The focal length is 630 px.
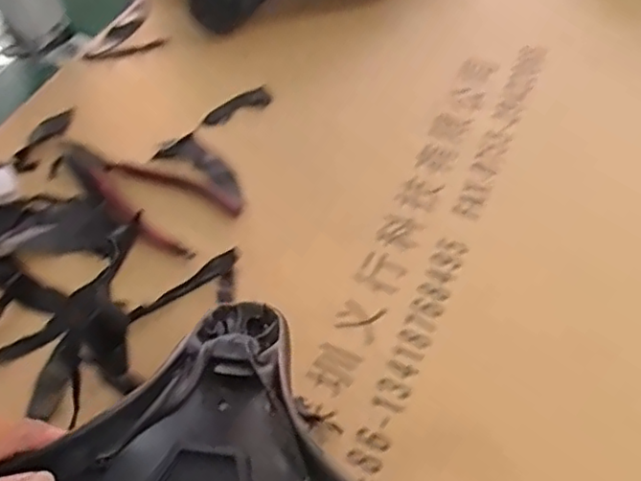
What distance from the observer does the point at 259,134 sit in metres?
0.517

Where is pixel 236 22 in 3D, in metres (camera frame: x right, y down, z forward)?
(-0.077, -0.199, 0.572)

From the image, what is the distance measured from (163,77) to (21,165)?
150 mm

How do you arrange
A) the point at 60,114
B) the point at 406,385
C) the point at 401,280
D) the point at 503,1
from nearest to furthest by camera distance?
the point at 406,385, the point at 401,280, the point at 60,114, the point at 503,1

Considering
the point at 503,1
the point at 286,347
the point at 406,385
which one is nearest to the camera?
the point at 286,347

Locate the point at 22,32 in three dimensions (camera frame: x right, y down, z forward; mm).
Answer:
(-274, -191, 572)

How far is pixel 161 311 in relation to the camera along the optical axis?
1.328 ft

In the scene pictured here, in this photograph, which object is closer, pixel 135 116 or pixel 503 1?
pixel 135 116

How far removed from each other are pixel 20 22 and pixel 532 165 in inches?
18.14

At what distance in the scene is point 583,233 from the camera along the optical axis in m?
0.451

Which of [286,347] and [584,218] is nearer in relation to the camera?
[286,347]

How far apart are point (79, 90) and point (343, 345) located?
329mm

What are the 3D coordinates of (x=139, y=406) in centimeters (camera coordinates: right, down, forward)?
(-8.7, 8.0, 30.0)

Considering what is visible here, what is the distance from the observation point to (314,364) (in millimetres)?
382

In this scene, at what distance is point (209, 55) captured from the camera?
57.9 cm

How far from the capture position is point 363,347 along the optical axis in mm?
390

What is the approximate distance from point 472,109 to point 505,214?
109mm

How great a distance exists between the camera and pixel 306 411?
362mm

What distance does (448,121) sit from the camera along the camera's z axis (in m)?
0.507

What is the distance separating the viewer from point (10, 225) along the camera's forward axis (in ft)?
1.442

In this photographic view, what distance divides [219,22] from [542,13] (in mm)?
382

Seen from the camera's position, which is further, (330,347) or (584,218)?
(584,218)

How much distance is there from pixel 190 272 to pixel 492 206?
0.218 m
